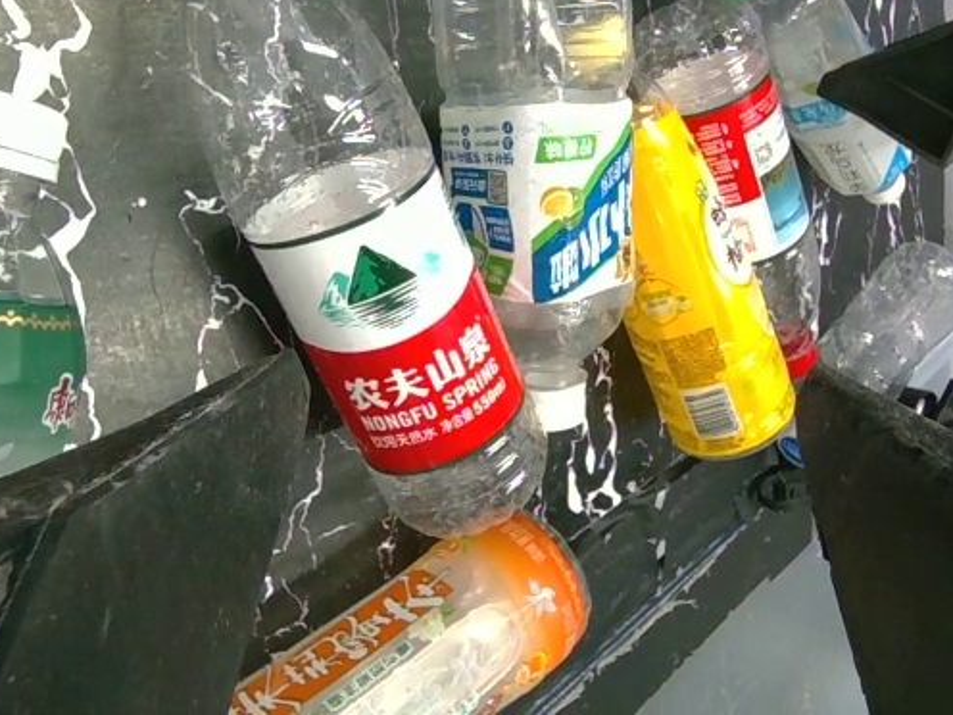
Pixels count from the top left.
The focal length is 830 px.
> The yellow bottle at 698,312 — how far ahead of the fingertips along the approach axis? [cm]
14.3 cm
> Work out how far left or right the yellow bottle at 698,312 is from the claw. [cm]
Right by 6.5 cm
